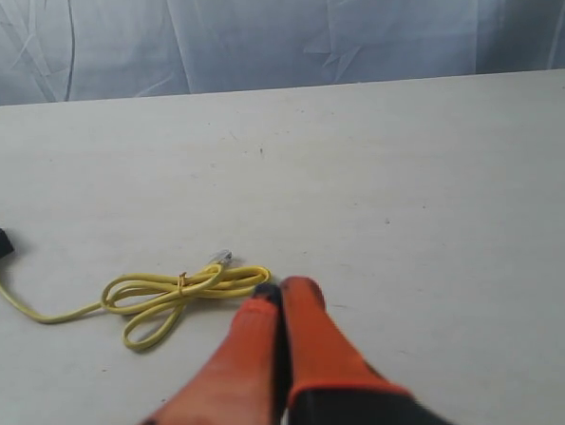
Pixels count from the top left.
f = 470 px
farthest of the spot at pixel [385, 39] and the spot at pixel [216, 383] ... spot at pixel [385, 39]
the spot at pixel [319, 325] distance to camera (inches) ... 4
farther from camera (the spot at pixel [87, 47] vs the spot at pixel [31, 331]) ... spot at pixel [87, 47]
estimated depth of the spot at pixel [550, 243] (inches) ... 15
the spot at pixel [385, 39] → the spot at pixel [265, 243] length (inches) ... 18
the spot at pixel [265, 243] range from camera (inches) ... 16
real distance the spot at pixel [319, 325] to the spot at pixel [216, 383] (inches) ... 1
